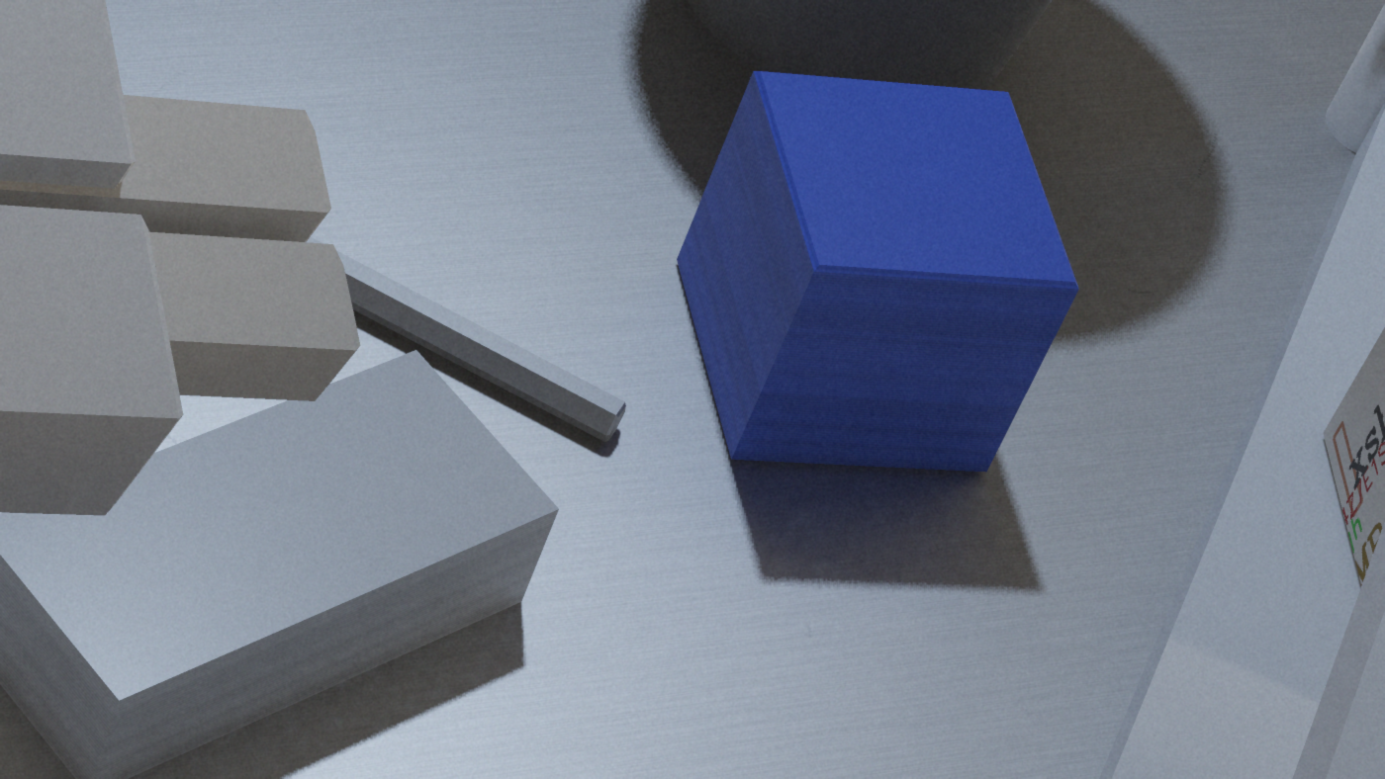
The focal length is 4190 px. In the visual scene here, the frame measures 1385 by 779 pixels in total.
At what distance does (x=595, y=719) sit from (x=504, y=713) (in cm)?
1.3

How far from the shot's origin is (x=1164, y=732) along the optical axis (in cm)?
59.8

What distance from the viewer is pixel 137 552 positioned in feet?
1.84

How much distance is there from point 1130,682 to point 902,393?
0.06m

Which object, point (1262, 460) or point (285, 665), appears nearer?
point (285, 665)

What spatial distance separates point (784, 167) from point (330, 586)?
10.2cm

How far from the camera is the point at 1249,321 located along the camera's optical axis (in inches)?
27.30

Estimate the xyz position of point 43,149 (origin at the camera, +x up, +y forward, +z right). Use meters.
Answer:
(0.022, 0.392, -0.061)

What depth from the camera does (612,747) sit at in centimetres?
58.8

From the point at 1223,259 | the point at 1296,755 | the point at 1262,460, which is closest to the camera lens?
the point at 1296,755

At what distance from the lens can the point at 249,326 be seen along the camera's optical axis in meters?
0.40

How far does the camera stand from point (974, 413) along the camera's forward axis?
0.64 m

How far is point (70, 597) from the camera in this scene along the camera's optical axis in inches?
21.71

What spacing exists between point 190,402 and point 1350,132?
0.23 m

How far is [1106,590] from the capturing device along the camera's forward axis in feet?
2.10

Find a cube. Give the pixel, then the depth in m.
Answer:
(873, 273), 0.610 m

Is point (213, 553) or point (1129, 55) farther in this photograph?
point (1129, 55)

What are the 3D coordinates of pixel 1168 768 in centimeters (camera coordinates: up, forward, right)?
(-5.4, 59.3, 6.7)
